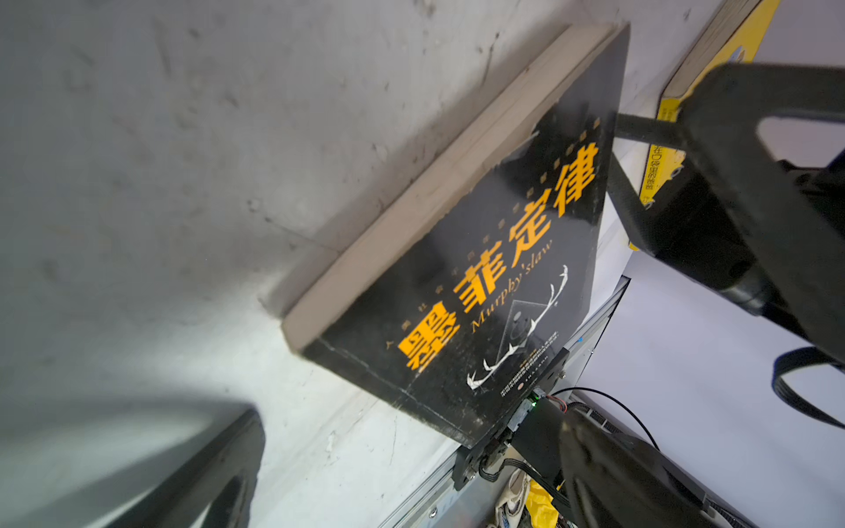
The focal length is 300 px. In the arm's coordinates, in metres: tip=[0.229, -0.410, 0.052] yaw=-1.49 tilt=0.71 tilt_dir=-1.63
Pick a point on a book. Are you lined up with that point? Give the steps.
Book: pixel (444, 312)
Where the gripper would land if lowered straight down: (375, 386)
Gap right in the picture ≈ 0.031 m
Gap up in the picture ≈ 0.017 m
Picture right, in the arm's axes = (cos(yaw), sin(yaw)) = (cos(-1.49), sin(-1.49)) = (0.081, -0.997)
Picture up, in the arm's axes = (-sin(yaw), cos(yaw)) = (0.997, 0.081)
Move = gap right × picture right + gap up × picture up = 0.031 × (0.081, -0.997) + 0.017 × (0.997, 0.081) = (0.019, -0.030) m
Target = tip + move = (0.229, -0.410) + (0.019, -0.030) = (0.248, -0.440) m
Length of the move = √(0.019² + (-0.030)²) = 0.036 m
Lined up (within 0.02 m)? 0.036 ≥ 0.02, so no
